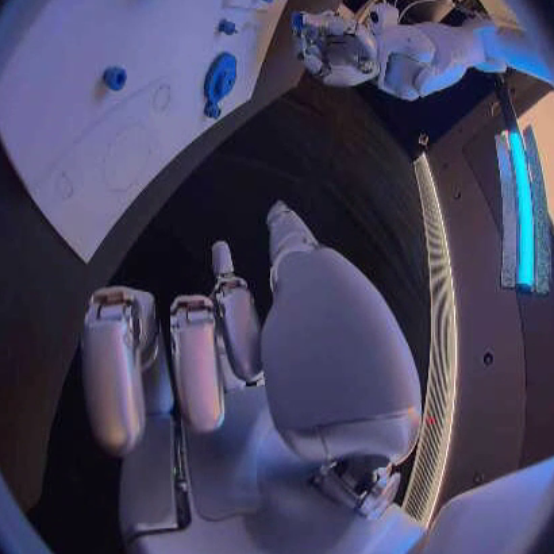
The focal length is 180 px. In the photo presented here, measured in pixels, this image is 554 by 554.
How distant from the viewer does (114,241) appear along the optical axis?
0.609 ft

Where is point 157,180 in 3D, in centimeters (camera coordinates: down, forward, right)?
(-11.8, 22.6, -18.1)

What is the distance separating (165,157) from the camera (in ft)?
0.66

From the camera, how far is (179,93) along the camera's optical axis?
152 mm

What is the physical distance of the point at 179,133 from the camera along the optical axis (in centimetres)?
19.8

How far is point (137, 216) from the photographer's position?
21.9 centimetres

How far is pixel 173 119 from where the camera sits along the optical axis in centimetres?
17.2

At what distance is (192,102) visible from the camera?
0.18 metres

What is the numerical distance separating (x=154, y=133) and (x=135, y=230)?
0.433 feet

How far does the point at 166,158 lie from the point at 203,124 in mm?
82

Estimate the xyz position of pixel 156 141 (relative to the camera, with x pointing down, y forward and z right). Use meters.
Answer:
(-0.131, 0.166, -0.144)

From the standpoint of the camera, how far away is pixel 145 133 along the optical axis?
0.464 feet

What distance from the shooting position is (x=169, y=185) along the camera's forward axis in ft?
0.88

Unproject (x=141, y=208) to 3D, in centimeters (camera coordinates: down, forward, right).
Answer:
(-8.3, 22.1, -20.4)
